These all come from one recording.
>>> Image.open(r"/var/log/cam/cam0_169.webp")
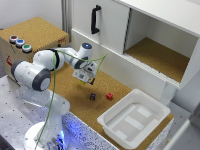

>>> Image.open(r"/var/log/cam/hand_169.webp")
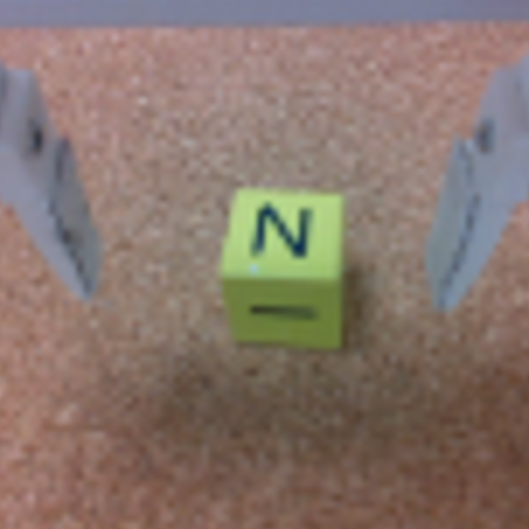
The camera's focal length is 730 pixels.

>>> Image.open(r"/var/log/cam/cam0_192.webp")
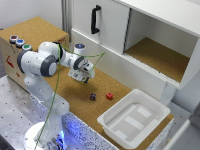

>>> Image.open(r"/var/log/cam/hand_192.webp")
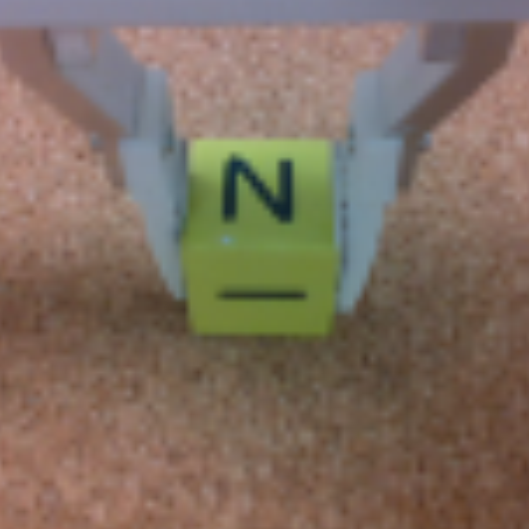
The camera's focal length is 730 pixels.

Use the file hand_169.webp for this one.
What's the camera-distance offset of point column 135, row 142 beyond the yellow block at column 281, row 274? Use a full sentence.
From the camera, point column 135, row 142 is more distant than the yellow block at column 281, row 274 by 96mm.
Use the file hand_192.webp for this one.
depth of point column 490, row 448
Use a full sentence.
The depth of point column 490, row 448 is 170mm.
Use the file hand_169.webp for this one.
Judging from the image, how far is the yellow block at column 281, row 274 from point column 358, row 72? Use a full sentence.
The real-world distance between the yellow block at column 281, row 274 and point column 358, row 72 is approximately 147mm.
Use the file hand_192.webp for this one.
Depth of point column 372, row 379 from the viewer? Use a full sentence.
The estimated depth of point column 372, row 379 from the camera is 181mm.
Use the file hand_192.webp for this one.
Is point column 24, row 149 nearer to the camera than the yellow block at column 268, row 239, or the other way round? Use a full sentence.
When the yellow block at column 268, row 239 and point column 24, row 149 are compared by distance to the camera, the closer is the yellow block at column 268, row 239.
